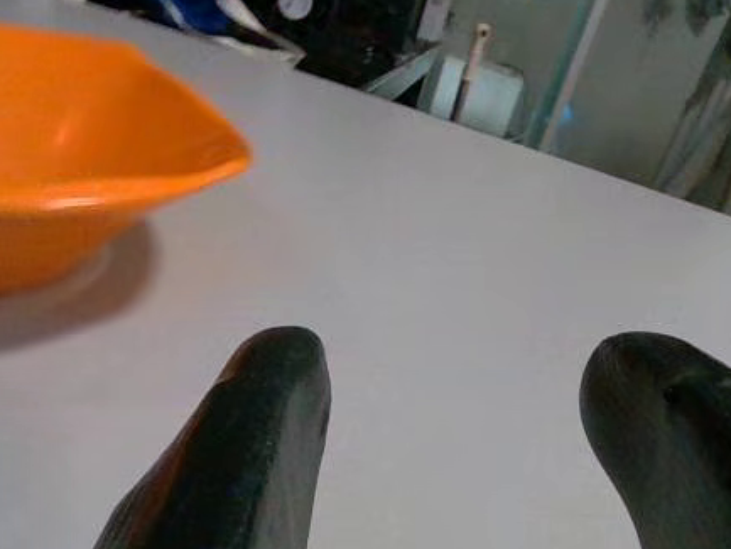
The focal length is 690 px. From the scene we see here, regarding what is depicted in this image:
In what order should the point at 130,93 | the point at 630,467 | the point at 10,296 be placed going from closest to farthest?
the point at 630,467 < the point at 10,296 < the point at 130,93

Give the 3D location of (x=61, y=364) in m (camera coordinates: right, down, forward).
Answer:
(-0.087, 0.026, 0.204)

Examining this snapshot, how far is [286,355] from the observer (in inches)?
3.48

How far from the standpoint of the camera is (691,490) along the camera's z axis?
2.81 inches

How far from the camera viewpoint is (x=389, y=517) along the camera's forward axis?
0.176m

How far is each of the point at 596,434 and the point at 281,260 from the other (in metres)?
0.215

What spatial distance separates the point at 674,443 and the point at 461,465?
13.3 centimetres

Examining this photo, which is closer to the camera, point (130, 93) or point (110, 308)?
point (110, 308)

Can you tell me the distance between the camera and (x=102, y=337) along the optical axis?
0.221m

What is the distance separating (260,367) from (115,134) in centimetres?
24.3

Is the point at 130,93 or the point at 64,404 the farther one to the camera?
the point at 130,93

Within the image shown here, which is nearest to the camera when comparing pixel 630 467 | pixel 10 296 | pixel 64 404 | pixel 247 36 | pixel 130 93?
pixel 630 467

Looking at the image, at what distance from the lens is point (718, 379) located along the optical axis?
77mm

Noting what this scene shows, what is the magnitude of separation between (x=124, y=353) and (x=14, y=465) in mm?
55

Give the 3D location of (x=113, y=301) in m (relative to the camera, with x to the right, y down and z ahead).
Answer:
(-0.085, 0.009, 0.240)

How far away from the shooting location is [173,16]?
2.807ft

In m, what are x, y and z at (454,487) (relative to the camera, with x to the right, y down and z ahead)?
(0.026, 0.061, 0.192)

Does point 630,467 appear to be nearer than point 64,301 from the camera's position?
Yes

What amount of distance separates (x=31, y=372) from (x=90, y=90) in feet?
0.507

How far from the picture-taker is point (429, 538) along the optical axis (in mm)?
172

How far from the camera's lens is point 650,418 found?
0.082m

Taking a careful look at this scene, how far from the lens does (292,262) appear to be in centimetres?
30.4
